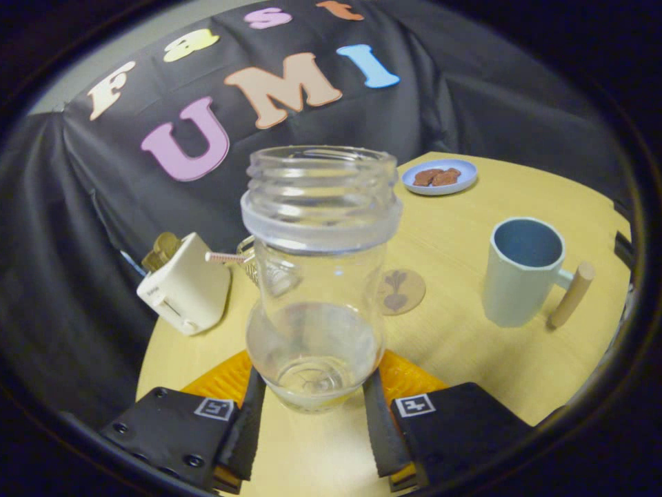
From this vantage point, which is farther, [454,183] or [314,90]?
[314,90]

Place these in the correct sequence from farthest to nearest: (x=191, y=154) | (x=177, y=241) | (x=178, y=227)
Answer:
(x=178, y=227)
(x=191, y=154)
(x=177, y=241)

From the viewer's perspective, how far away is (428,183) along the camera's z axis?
51.8 cm

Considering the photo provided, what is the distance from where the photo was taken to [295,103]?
599 mm

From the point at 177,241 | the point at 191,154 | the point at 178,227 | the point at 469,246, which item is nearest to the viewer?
the point at 469,246

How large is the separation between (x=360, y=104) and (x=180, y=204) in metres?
0.756

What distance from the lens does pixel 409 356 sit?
0.205 m

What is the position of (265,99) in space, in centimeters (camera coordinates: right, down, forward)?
(-20.1, -57.0, 56.5)

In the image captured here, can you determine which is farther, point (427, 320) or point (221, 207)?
point (221, 207)

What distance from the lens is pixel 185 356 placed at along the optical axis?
32.7cm

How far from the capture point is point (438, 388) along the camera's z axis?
0.256ft

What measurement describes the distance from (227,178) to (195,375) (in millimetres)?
653

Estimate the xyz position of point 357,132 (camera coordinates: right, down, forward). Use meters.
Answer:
(0.101, -0.473, 0.701)

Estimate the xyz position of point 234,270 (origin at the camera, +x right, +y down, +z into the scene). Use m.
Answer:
(-0.257, 0.065, 0.560)

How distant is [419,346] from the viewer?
0.211 m

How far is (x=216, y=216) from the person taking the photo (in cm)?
70.1

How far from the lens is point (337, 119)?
2.177 ft

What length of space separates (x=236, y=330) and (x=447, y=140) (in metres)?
1.073

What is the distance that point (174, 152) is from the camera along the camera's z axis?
0.553 meters

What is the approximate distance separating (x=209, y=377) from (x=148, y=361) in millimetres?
523

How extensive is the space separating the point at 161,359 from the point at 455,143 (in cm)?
133.4

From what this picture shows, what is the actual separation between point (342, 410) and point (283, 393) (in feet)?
0.465

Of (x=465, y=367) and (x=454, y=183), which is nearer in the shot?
(x=465, y=367)
